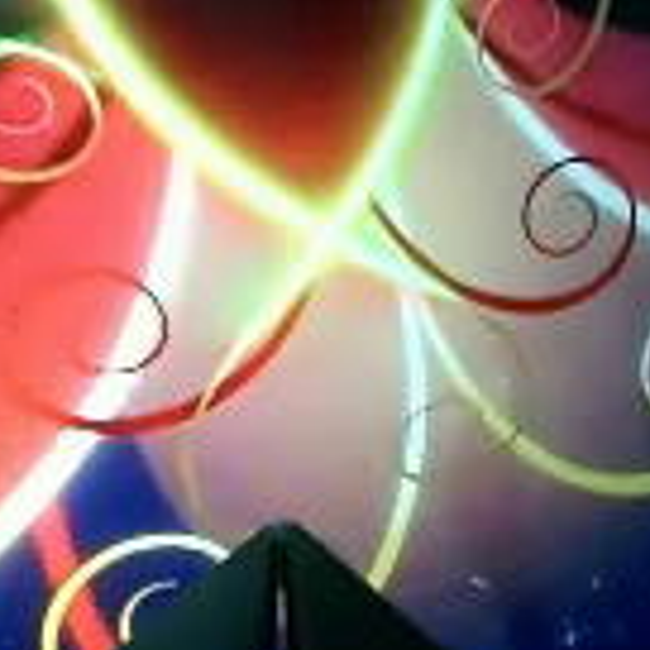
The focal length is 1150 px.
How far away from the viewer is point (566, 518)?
38.8 centimetres

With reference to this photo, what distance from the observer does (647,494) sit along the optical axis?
0.41 metres

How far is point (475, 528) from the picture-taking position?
14.59 inches

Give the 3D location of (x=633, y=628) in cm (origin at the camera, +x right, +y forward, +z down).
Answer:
(10.8, 40.3, 10.6)

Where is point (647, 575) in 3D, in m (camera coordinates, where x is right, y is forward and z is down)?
(0.113, 0.406, 0.088)

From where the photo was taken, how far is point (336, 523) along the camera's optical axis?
346 millimetres

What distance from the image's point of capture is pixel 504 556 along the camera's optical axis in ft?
1.23

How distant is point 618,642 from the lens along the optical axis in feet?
1.31

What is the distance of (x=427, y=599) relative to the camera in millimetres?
362

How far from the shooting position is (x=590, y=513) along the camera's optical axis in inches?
15.49

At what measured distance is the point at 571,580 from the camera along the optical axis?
0.39 metres
